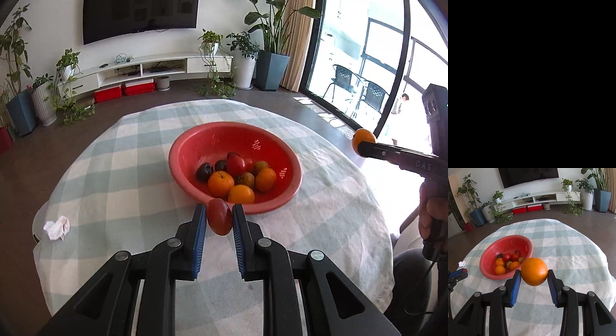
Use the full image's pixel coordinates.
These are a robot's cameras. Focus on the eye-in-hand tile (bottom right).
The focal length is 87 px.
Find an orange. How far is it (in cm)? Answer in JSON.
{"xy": [534, 273], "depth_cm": 10.6}
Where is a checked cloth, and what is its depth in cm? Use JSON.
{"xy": [569, 253], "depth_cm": 28.9}
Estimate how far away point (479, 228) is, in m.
2.180
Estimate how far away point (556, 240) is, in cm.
35.3
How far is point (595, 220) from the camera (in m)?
1.256
